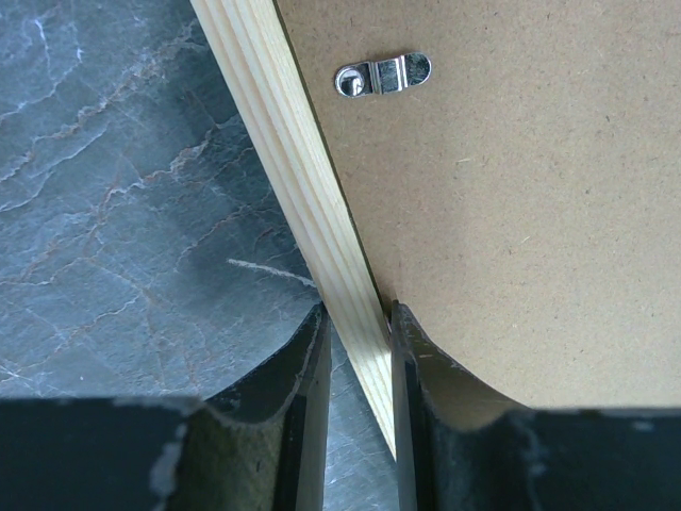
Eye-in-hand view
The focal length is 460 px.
Query: Work out how far the spot at pixel [99, 82] is from the spot at pixel [466, 125]. Measure in centimetres.
Result: 9.4
Query: Relative to the camera, is the spot at pixel [466, 125] farther off than the spot at pixel [161, 352]? True or false?
Result: false
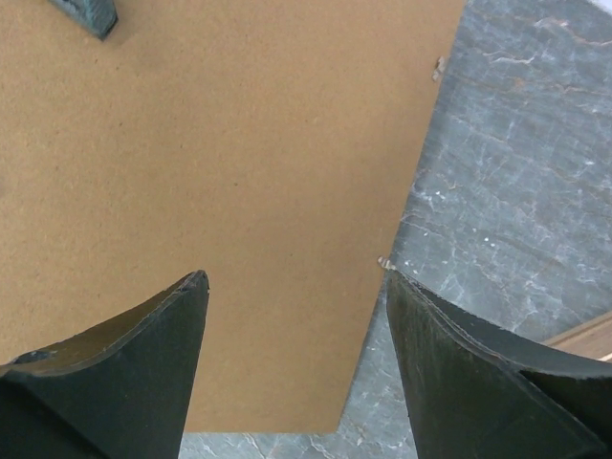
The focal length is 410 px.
Query: Work out how far the spot at pixel [591, 72] is from the spot at pixel [41, 303]. Measure in centimetres.
Result: 51.8
Query: Relative to the camera, is the spot at pixel [93, 58] farther off than the spot at pixel [169, 406]? True or false?
Result: true
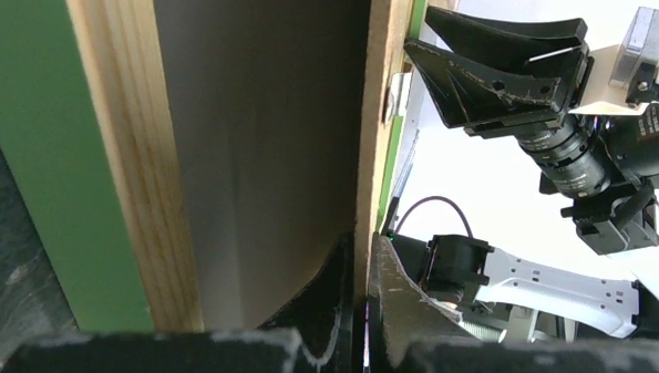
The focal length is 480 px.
Query: Work out how far the spot at pixel [193, 13] is from the spot at pixel [51, 148]. Measure in centimetres.
Result: 4.7
Query: Relative to the camera, is the spot at pixel [637, 242] farther off than the spot at pixel [51, 148]? True or false?
Result: true
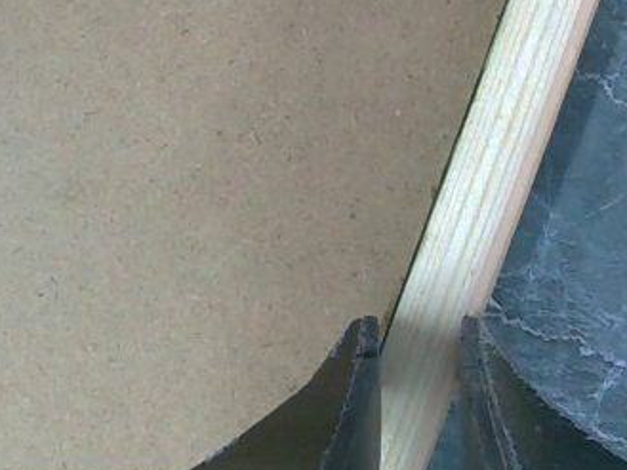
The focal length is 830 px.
Query: Work out how far the spot at pixel [324, 379] is from the spot at pixel [256, 404]. Measure in centimetres.
Result: 6.0
